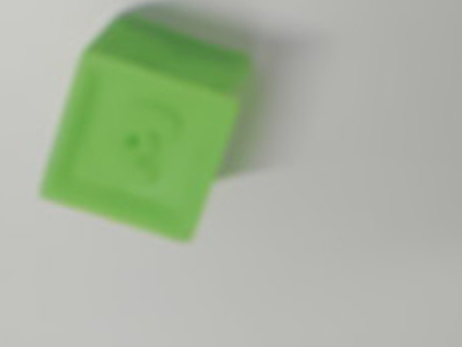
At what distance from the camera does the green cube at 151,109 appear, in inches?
Estimated at 13.3 in.
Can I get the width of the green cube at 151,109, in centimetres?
Around 5.4 cm across.
